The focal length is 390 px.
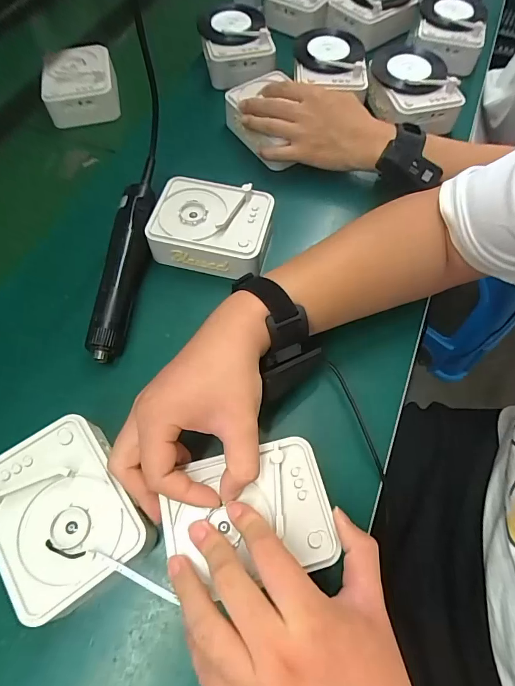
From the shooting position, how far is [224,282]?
0.445 meters

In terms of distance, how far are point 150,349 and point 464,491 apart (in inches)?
14.43

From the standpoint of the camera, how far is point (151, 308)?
1.345 ft

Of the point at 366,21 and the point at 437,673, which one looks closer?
the point at 437,673

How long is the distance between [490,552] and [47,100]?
0.747 m

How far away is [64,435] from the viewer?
0.323 metres

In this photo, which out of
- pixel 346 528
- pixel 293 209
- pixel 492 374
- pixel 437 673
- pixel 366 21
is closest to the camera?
pixel 346 528

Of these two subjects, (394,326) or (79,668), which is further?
(394,326)

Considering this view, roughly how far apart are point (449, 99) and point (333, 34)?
0.659ft

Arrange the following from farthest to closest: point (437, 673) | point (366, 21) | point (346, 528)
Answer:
1. point (366, 21)
2. point (437, 673)
3. point (346, 528)

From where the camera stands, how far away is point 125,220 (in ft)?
1.400

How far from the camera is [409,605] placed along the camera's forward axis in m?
0.407

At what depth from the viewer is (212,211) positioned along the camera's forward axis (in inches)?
16.96

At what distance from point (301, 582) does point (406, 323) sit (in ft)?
0.881

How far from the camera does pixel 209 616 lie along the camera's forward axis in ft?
0.781

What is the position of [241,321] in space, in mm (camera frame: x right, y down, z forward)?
(-12, -16, 300)

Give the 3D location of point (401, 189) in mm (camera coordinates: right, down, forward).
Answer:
(173, -184, 473)

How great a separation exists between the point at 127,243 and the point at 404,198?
11.25 inches

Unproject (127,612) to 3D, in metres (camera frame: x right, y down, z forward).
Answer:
(-0.101, 0.210, 0.308)

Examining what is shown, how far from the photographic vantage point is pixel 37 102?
55.0 cm

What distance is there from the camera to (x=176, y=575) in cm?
27.0

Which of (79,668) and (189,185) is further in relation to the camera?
(189,185)

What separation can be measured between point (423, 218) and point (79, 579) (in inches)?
15.91
